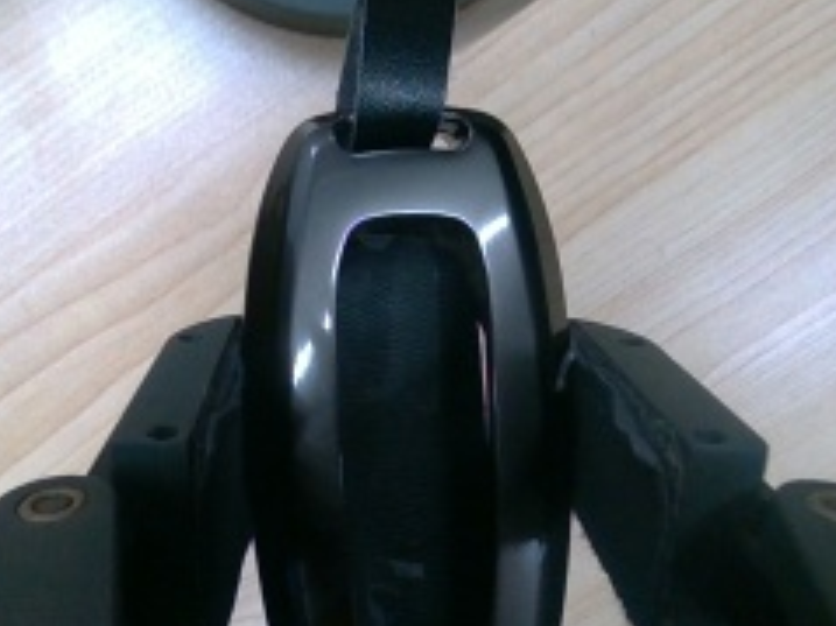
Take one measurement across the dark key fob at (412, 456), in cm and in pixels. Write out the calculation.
True span ≈ 4.2 cm
Opposite edges: (250, 456), (564, 456)
Apparent span = 564 - 250 = 314 px
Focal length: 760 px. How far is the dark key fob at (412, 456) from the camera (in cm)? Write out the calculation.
Distance = focal length * true span / apparent span = 760 * 4.2 / 314 = 10.2 cm
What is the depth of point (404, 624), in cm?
10.4
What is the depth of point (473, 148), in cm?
9.7
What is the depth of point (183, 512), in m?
0.080
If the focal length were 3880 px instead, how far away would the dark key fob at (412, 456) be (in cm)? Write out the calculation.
Distance = focal length * true span / apparent span = 3880 * 4.2 / 314 = 51.9 cm
